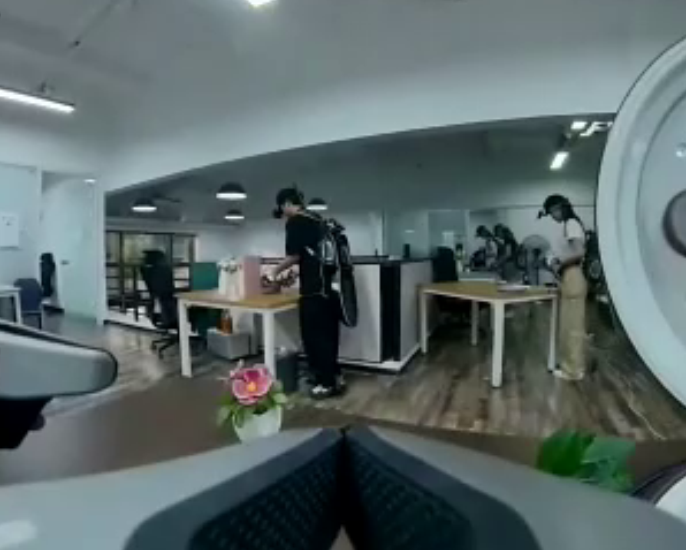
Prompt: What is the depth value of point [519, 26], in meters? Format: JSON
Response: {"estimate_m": 2.19}

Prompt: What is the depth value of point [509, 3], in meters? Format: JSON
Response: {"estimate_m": 2.17}

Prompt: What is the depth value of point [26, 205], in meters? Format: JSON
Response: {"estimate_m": 3.46}

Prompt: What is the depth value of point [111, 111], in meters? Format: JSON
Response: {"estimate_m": 3.98}

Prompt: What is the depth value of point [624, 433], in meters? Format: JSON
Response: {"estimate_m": 1.56}

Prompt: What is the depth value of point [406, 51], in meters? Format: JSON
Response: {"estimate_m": 2.57}

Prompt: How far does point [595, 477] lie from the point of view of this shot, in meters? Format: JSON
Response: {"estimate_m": 0.33}

